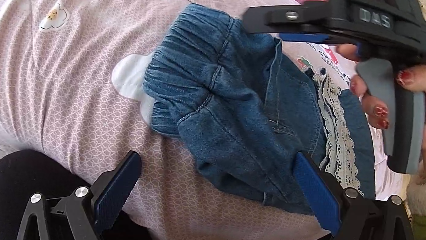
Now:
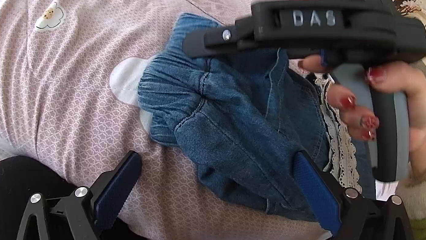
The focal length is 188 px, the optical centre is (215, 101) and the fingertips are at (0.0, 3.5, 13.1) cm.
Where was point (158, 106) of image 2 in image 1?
[165, 96]
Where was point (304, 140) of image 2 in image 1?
[301, 134]
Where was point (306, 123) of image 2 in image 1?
[303, 117]
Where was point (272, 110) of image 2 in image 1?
[270, 101]
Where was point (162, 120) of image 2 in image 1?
[165, 112]
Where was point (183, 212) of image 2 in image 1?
[181, 201]
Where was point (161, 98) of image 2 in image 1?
[169, 88]
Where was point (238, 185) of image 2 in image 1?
[236, 179]
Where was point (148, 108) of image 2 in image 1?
[155, 96]
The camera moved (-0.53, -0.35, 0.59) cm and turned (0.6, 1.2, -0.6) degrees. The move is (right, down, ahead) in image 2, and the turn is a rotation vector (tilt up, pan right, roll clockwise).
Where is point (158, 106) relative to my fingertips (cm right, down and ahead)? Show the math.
In image 1: (165, 96)
Lens distortion: small
Without the rotation = (165, 96) rotated by (-0.6, -1.2, 0.6) degrees = (161, 97)
Shift in y = 97 − 106 = -9 px, too small to triangulate
Estimated depth ≈ 11.9 cm
Right of the camera = (x − centre x) × depth ÷ focal length = (158 − 215) × 11.9 ÷ 188 = -3.6 cm
Down from the camera = (y − centre y) × depth ÷ focal length = (106 − 101) × 11.9 ÷ 188 = 0.3 cm
Offset = (right, down, depth) − fingertips = (-3.6, 0.3, 11.9) − (0.0, 3.5, 13.1) = (-3.6, -3.2, -1.2) cm
Would the fingertips close on that exact spot? no
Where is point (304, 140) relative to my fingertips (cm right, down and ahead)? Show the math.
In image 1: (301, 134)
Lens distortion: too large to triangulate
Estimated depth ≈ 16.7 cm
Right of the camera ≈ 8.7 cm
Down from the camera ≈ 3.8 cm
Offset = (right, down, depth) − fingertips = (8.7, 3.8, 16.7) − (0.0, 3.5, 13.1) = (8.7, 0.3, 3.6) cm
Would the fingertips close on that exact spot? no
